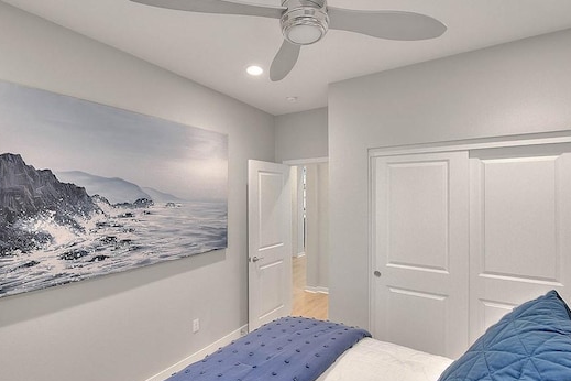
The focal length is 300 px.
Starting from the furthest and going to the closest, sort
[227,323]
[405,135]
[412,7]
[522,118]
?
1. [227,323]
2. [405,135]
3. [522,118]
4. [412,7]

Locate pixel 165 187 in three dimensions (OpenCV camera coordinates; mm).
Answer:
(-997, -22, 2508)

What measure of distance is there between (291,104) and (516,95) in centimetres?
211

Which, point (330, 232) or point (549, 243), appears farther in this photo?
point (330, 232)

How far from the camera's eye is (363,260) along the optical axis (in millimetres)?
2649

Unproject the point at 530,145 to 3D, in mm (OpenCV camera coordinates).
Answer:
(1723, -312, 2056)

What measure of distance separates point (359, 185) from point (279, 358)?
5.37 ft

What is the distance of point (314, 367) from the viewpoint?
4.73ft

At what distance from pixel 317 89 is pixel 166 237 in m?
1.98

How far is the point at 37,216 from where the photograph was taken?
1.76 metres

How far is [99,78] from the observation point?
2.11 metres

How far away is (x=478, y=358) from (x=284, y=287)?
2.95 meters

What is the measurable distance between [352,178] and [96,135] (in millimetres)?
2036

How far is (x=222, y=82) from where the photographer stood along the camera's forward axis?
9.16 ft

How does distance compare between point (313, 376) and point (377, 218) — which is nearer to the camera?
point (313, 376)

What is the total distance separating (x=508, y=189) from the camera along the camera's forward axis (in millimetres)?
2111

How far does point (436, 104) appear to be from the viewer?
2.35 metres

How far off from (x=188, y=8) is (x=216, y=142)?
1.84 meters

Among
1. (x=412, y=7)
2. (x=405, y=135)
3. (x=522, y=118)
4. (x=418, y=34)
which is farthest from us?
(x=405, y=135)

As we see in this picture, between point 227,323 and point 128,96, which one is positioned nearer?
point 128,96

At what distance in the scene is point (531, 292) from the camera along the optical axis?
2.02 meters

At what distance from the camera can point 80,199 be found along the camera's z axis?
6.44ft

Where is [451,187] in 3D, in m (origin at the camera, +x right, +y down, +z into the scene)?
(1.31, -0.02, 2.32)
